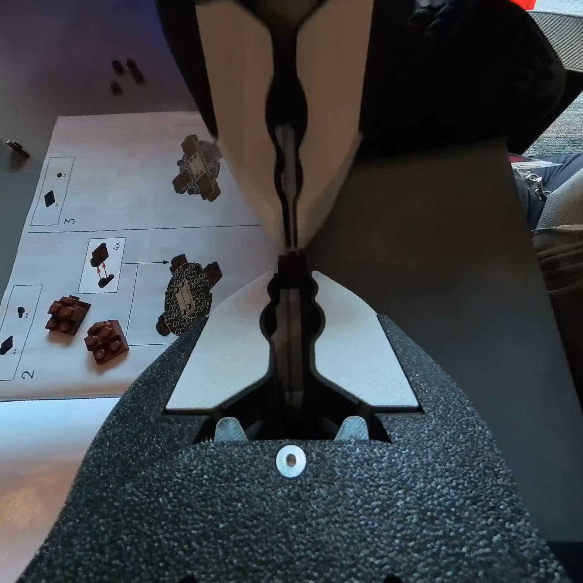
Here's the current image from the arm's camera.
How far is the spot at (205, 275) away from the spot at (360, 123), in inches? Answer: Looks like 4.4 inches.
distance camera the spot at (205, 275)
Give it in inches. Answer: 5.9 inches from the camera.
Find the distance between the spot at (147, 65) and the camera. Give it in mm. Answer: I'd estimate 199 millimeters.
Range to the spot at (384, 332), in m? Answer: It's 0.086 meters away.
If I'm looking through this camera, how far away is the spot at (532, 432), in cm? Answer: Roughly 12.2 centimeters from the viewpoint.
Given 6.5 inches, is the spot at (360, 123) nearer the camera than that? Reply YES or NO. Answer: YES
